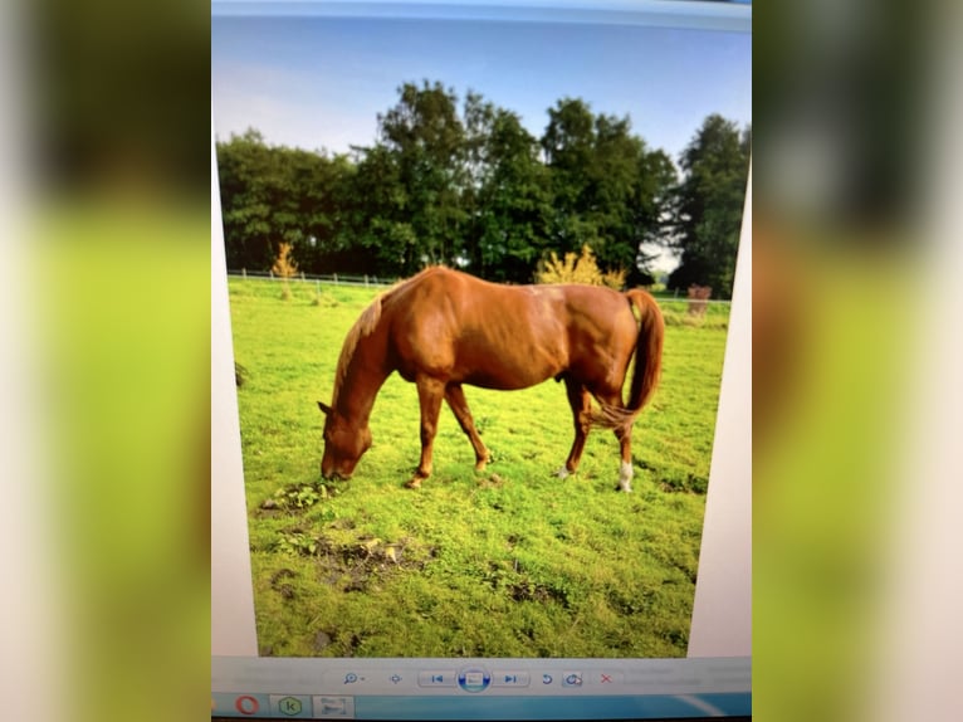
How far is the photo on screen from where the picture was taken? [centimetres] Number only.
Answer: 25.9
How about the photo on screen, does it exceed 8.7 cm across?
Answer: yep
